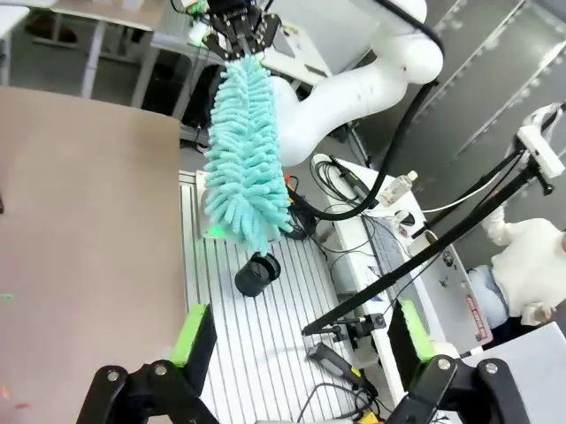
the black cylinder width (real)	65 mm
the black cylinder depth estimate	668 mm
the black cylinder longest visible dimension	104 mm
